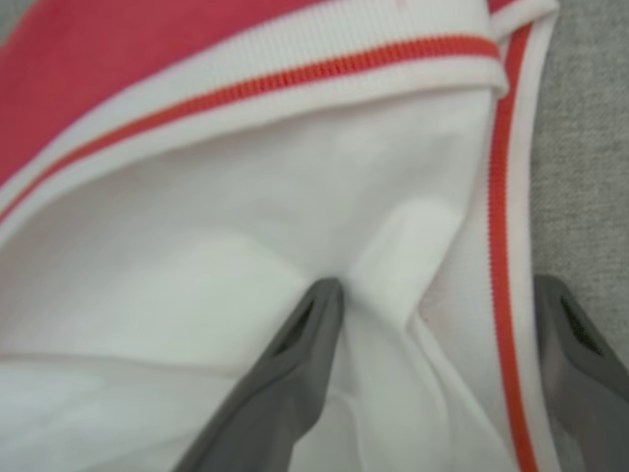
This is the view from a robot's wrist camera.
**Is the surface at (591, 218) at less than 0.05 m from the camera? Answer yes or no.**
No.

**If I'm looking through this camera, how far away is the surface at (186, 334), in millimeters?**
Around 113 mm.

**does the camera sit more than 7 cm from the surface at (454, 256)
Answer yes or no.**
Yes.

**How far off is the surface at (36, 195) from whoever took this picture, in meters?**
Somewhere near 0.099 m.

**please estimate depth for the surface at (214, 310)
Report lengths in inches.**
Depth: 4.3 in.

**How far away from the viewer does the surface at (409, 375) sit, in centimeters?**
9.2 cm.

